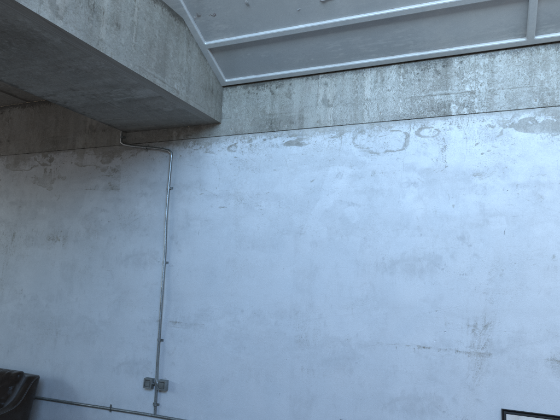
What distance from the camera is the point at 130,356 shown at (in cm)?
451

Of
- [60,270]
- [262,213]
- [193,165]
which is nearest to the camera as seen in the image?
[262,213]

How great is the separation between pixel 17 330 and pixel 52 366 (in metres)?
0.62

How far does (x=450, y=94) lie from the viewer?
12.1 feet

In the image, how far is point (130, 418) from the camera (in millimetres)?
4419

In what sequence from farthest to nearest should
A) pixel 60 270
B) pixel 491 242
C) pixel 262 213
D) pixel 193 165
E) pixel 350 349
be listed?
pixel 60 270, pixel 193 165, pixel 262 213, pixel 350 349, pixel 491 242

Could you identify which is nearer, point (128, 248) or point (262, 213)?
point (262, 213)

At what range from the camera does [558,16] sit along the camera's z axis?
331 centimetres

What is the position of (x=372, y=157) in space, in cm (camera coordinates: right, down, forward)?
(74, -42, 387)

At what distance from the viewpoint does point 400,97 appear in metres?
3.85

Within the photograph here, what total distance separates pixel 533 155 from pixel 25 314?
4983 mm

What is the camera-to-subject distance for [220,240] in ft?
14.1

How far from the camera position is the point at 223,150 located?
441 cm

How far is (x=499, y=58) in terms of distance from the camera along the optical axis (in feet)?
11.8

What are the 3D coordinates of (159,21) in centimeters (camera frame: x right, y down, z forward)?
(-90, -141, 363)

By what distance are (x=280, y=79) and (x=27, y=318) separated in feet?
11.8

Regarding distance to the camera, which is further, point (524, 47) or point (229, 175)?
point (229, 175)

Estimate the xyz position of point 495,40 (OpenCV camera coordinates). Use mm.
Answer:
(1580, -1247, 3561)

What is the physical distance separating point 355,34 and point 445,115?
36.8 inches

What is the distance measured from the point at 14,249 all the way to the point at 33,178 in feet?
2.62

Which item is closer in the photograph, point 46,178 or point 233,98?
point 233,98

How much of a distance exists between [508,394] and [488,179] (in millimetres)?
1494

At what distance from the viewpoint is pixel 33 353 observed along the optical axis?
4.97 m
